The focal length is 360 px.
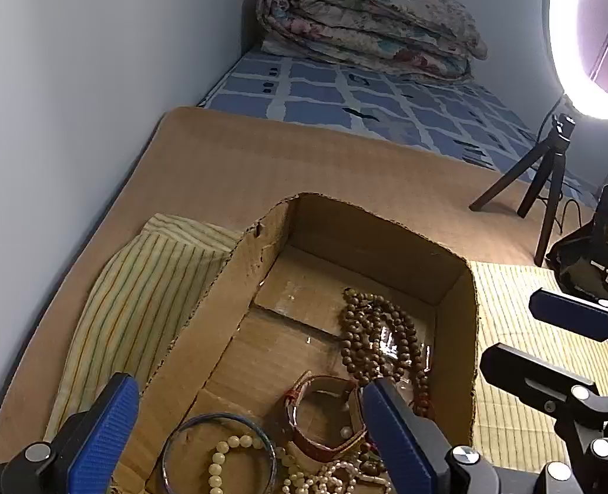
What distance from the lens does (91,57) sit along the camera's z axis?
0.881 ft

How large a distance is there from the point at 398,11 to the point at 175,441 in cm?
115.6

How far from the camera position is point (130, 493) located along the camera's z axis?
141 millimetres

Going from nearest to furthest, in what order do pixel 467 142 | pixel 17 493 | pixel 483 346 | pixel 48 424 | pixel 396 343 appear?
pixel 17 493, pixel 48 424, pixel 396 343, pixel 483 346, pixel 467 142

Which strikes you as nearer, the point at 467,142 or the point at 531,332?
the point at 531,332

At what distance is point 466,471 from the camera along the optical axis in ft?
0.211

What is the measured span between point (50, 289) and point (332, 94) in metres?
0.699

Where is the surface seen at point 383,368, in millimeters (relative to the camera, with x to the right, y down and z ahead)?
(61, 88, 254)

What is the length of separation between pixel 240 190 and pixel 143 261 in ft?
0.501

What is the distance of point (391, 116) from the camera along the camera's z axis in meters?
0.723

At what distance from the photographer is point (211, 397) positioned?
0.216m

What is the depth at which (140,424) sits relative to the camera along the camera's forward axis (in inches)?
5.98

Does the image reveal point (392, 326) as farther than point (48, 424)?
Yes

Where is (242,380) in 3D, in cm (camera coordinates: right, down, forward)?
(-4.1, 9.1, 23.2)

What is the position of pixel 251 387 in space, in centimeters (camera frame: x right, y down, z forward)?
(-3.4, 9.5, 23.0)

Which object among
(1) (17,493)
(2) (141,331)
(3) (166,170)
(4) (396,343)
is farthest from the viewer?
(3) (166,170)

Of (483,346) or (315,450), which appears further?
(483,346)

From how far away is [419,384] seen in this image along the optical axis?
0.255 metres

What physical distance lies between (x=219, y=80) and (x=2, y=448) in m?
0.845

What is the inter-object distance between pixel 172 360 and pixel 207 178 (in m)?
0.277

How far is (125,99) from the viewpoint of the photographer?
0.363 meters

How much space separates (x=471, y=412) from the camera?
0.186 meters

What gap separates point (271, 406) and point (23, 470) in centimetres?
18.6
